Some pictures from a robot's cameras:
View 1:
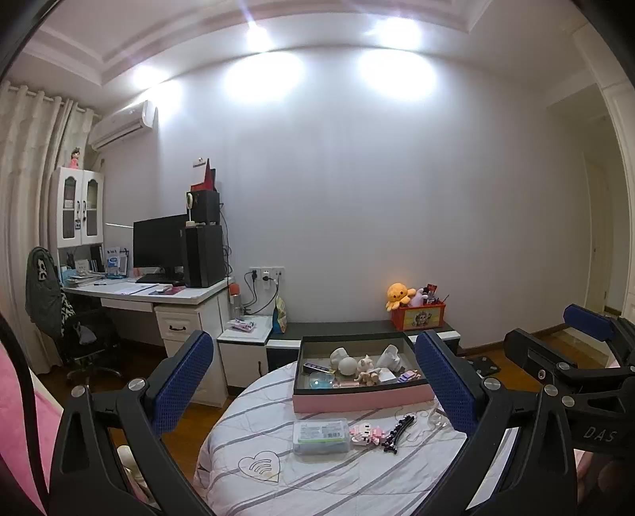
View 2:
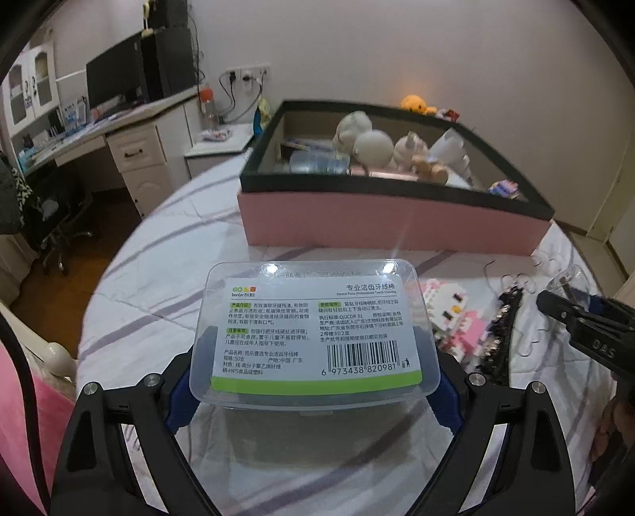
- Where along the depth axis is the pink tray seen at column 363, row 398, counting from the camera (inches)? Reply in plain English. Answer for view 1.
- Along the camera's viewing axis, the pink tray seen at column 363, row 398 is 15.0 in out.
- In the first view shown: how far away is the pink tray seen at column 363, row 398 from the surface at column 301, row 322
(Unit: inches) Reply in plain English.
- As the crow flies, the surface at column 301, row 322 to the pink tray seen at column 363, row 398 is 49.8 in.
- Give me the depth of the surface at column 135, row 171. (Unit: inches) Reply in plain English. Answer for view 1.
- The surface at column 135, row 171 appears at a camera distance of 62.7 in.
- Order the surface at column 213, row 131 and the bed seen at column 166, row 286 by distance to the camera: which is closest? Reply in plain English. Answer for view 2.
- Weighing the surface at column 213, row 131 against the bed seen at column 166, row 286 for camera distance, the nearer is the bed seen at column 166, row 286.
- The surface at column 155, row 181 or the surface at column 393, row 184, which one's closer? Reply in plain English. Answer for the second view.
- In the comparison between the surface at column 393, row 184 and the surface at column 155, row 181, the closer to the camera is the surface at column 393, row 184.
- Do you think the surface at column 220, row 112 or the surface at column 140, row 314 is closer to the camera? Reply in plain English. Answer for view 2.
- Looking at the surface at column 220, row 112 and the surface at column 140, row 314, the camera sits closer to the surface at column 140, row 314.
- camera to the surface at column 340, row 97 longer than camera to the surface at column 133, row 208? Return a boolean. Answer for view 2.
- False
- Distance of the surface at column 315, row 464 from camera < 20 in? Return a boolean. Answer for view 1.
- True
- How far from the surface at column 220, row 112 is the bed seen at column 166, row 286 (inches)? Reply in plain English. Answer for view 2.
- In the real scene, the bed seen at column 166, row 286 and the surface at column 220, row 112 are separated by 52.4 in, point to point.
